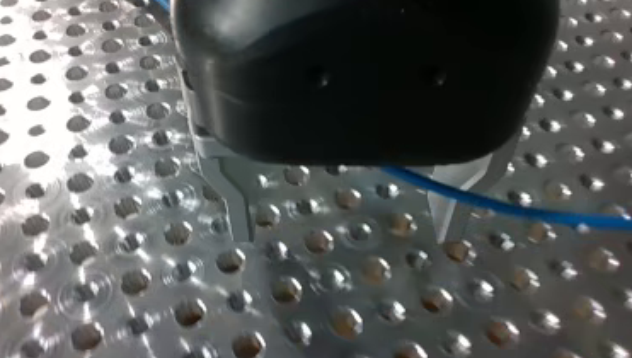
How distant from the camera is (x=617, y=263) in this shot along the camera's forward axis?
0.165 metres

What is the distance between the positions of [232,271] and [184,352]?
0.093 feet

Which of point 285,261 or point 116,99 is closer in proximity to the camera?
point 285,261

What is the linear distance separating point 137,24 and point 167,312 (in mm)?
137

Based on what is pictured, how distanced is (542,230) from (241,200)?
10.1 cm

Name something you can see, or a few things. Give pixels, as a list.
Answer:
- blue cable (540,213)

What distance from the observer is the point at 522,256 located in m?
0.165

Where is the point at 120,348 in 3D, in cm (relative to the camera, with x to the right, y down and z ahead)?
(-5.4, 4.7, 14.2)

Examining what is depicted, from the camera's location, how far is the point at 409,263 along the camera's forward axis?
0.531ft

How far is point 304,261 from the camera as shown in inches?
6.32

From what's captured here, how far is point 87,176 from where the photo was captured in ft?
0.582

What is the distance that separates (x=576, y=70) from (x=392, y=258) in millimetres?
125

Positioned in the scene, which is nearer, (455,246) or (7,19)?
(455,246)

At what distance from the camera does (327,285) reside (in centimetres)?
15.6

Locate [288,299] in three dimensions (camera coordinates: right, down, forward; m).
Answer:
(-0.008, 0.036, 0.154)

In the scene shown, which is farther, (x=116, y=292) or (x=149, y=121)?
(x=149, y=121)

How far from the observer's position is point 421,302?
0.506 ft

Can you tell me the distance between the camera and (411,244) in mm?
166
